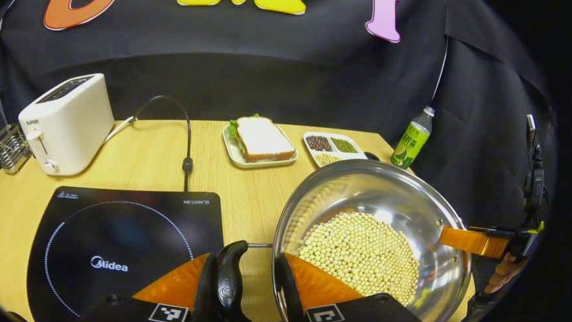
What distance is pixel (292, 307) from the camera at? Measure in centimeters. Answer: 7.4 cm.
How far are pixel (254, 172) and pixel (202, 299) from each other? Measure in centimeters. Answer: 32.7 cm.
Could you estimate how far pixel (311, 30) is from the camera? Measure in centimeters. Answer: 53.2 cm.
